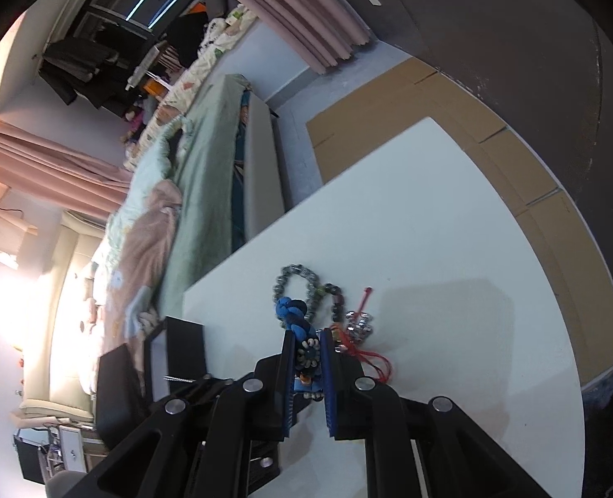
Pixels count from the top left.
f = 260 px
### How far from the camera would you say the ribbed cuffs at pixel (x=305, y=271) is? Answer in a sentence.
I'd need a view that shows the ribbed cuffs, and this one doesn't.

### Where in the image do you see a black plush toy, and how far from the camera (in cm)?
No black plush toy in view, so I can't say.

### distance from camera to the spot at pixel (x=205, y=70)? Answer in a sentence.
The camera is separated from the spot at pixel (x=205, y=70) by 120.9 cm.

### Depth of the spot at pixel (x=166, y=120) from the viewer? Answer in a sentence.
The distance from the camera to the spot at pixel (x=166, y=120) is 141.5 cm.

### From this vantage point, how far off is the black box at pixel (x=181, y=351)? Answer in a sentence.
The photo places the black box at pixel (x=181, y=351) at a depth of 27.8 cm.

